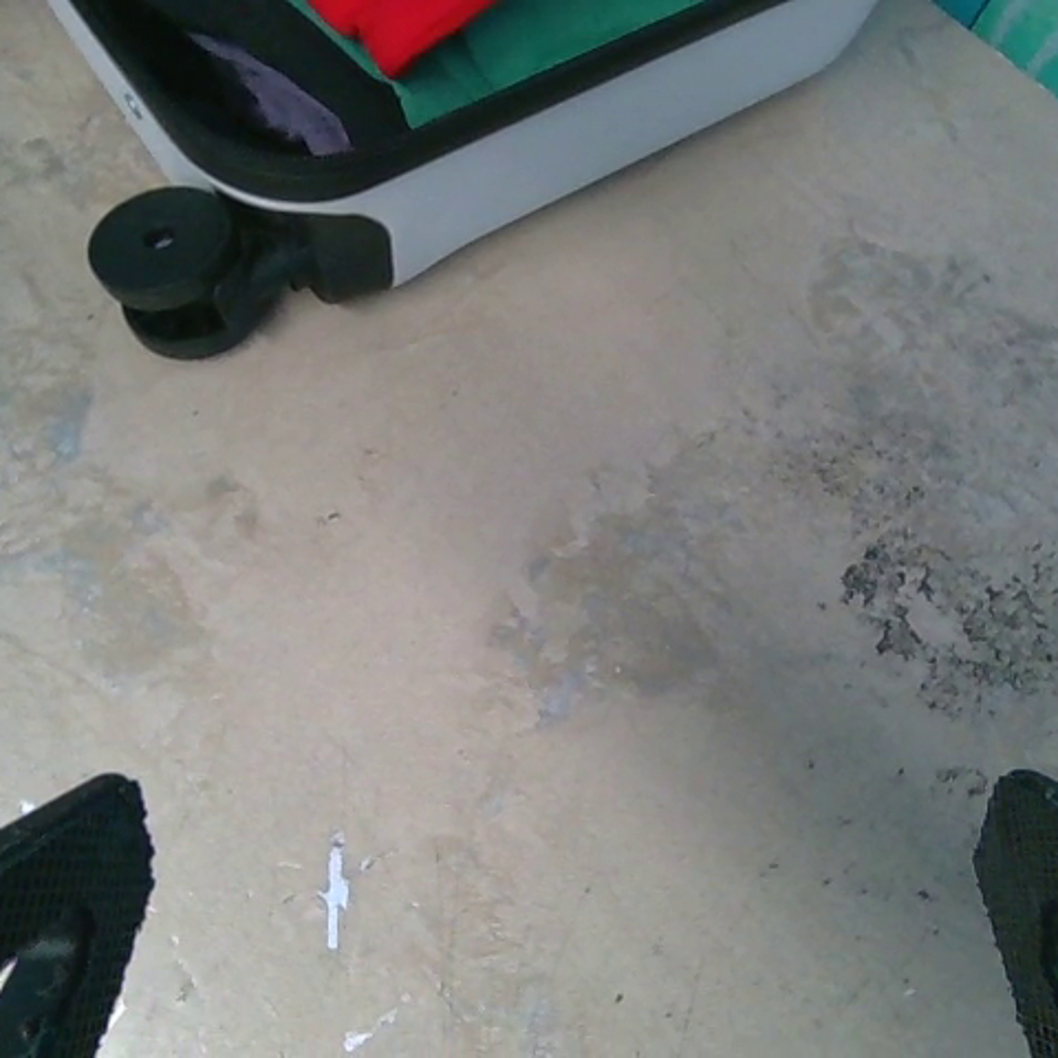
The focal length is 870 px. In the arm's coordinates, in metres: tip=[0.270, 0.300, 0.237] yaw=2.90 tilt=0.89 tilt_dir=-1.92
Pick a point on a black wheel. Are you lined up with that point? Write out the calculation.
Black wheel: pixel (175, 256)
Going straight down, the gripper lands at: (479, 863)
Offset right in the image ≈ -0.126 m
Offset up in the image ≈ 0.215 m
Image right, in the arm's axes = (cos(yaw), sin(yaw)) = (cos(2.90), sin(2.90)) = (-0.971, 0.239)
Image up, in the arm's axes = (-sin(yaw), cos(yaw)) = (-0.239, -0.971)
Move = offset right × image right + offset up × image up = -0.126 × (-0.971, 0.239) + 0.215 × (-0.239, -0.971) = (0.071, -0.239) m
New position = tip + move = (0.270, 0.300) + (0.071, -0.239) = (0.341, 0.061) m
Length of the move = √(0.071² + (-0.239)²) = 0.249 m
Lined up (within 0.02 m)? 0.249 ≥ 0.02, so no
